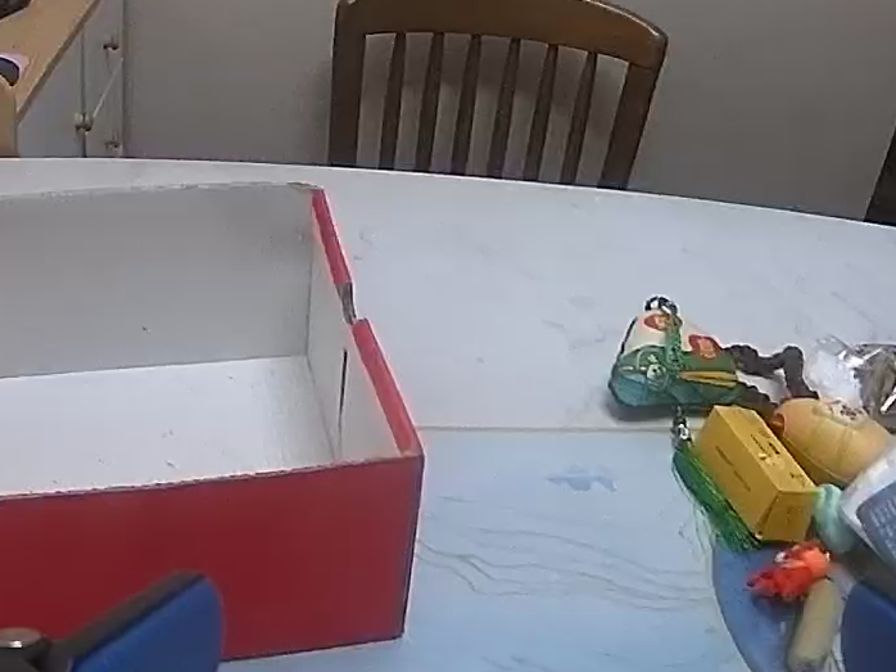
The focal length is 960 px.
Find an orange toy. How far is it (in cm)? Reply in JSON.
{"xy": [787, 577], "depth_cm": 43.4}
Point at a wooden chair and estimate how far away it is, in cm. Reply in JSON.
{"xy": [496, 82], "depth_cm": 130.3}
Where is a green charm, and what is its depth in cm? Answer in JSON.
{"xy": [669, 365], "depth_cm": 53.6}
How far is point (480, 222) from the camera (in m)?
0.708
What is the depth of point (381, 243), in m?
0.658
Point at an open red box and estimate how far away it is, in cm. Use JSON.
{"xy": [72, 539], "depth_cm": 29.3}
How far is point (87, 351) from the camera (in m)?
0.479
